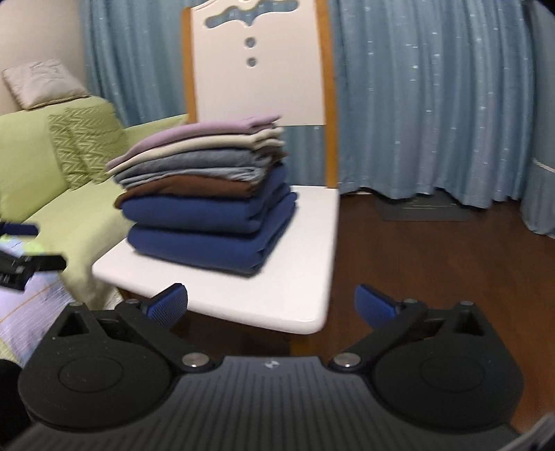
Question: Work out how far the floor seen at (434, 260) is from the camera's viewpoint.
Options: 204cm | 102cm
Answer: 102cm

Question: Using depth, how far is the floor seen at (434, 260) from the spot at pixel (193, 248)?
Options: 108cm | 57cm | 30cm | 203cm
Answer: 108cm

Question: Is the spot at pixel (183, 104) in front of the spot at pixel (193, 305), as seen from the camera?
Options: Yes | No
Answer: No

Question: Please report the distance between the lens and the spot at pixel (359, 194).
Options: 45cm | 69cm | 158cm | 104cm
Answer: 158cm

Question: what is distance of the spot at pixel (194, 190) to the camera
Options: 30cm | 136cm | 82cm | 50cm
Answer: 30cm

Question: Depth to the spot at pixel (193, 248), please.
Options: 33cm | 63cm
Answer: 33cm

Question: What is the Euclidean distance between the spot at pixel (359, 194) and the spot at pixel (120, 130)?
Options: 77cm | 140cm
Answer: 140cm

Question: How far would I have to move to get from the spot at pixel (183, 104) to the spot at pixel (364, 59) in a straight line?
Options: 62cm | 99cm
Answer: 99cm

